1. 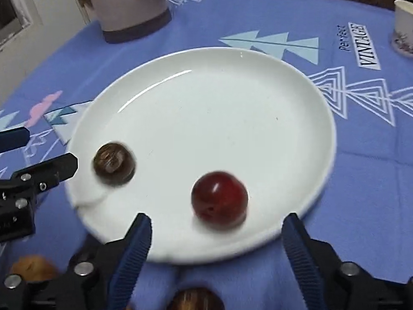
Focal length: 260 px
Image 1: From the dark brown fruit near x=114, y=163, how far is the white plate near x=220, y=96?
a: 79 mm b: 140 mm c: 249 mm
b
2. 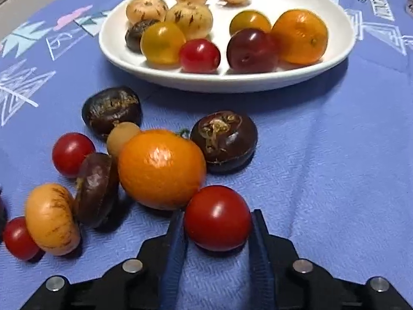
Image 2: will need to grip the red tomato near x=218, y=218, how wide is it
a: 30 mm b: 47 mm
a
